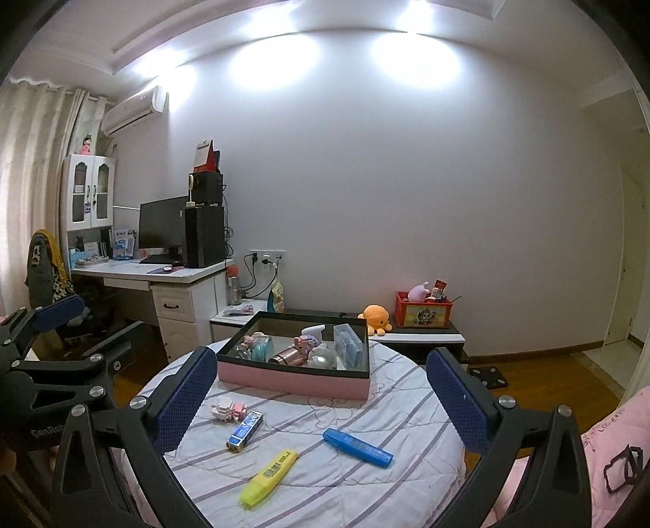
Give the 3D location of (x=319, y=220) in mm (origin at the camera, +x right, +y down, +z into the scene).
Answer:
(-3, -358, 1532)

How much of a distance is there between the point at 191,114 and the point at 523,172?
253.5cm

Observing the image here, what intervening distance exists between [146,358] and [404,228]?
2113 mm

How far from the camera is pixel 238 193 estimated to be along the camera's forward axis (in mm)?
1562

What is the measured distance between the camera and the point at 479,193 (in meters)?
1.33

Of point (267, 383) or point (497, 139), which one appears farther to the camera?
point (497, 139)

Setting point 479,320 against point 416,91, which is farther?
point 479,320

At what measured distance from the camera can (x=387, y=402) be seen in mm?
373

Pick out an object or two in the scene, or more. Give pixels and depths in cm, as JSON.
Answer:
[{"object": "blue highlighter", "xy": [358, 448], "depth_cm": 27.0}]

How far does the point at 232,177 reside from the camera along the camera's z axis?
60.80 inches

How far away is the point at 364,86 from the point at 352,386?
1.72 m

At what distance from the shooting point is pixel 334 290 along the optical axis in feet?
5.30

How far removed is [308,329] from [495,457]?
523 mm

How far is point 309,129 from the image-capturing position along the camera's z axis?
140.6 centimetres

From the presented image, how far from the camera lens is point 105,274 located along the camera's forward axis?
4.103ft

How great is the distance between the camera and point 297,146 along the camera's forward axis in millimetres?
1443

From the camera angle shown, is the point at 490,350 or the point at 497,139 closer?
the point at 497,139

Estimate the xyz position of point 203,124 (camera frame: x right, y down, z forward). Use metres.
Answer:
(-0.877, -1.159, 1.483)
